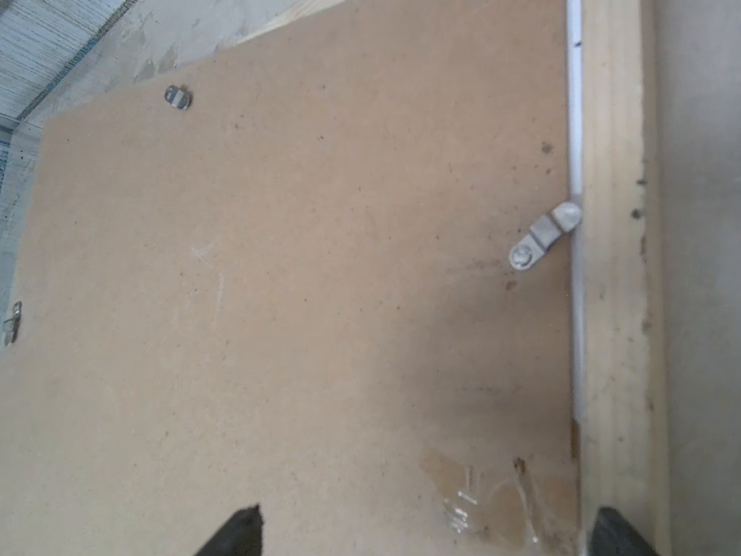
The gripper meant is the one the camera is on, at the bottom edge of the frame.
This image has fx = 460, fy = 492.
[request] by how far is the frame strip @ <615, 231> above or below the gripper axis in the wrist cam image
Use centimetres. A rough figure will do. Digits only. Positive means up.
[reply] 4
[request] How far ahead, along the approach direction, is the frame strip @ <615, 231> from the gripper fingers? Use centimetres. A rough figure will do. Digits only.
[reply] 5
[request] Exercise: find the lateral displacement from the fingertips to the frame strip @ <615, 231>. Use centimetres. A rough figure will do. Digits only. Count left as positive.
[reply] -5
